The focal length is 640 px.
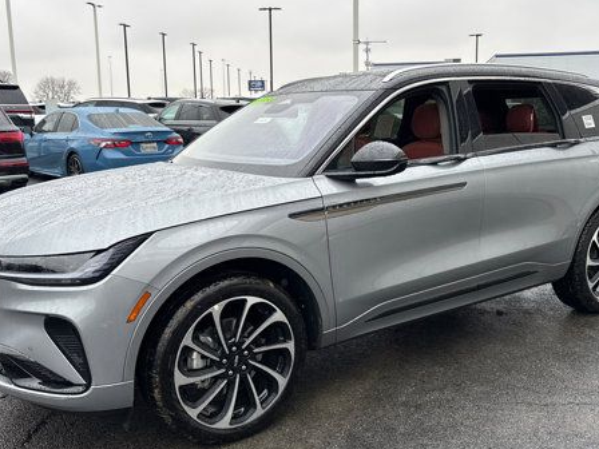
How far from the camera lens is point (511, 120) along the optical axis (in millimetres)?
4180

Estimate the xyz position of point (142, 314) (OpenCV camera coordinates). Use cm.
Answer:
(-65, 37, 266)

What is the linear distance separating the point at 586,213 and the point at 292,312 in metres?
2.43

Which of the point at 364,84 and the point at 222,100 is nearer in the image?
the point at 364,84

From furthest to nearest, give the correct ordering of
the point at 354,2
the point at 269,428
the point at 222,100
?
the point at 354,2, the point at 222,100, the point at 269,428

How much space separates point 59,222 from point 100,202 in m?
0.26

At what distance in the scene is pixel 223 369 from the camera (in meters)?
2.94

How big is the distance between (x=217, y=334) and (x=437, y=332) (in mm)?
2032

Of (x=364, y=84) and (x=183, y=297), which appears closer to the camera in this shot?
(x=183, y=297)

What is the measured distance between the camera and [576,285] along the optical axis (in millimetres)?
4480

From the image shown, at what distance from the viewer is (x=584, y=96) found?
4.61 metres

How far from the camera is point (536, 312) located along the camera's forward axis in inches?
191

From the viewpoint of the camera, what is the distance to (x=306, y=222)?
3.09m

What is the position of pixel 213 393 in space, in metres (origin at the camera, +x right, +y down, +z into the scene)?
(-0.39, 0.77, 2.92)

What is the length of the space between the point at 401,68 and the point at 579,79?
165cm

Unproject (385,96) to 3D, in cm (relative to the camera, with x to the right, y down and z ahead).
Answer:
(48, -71, 355)

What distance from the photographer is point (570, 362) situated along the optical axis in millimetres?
3879

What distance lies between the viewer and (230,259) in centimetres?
288

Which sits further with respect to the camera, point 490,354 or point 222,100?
point 222,100

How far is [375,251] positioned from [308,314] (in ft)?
1.57

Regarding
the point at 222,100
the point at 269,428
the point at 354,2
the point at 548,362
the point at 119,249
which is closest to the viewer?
the point at 119,249

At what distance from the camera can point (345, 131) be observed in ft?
11.1

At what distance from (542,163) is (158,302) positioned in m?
2.69
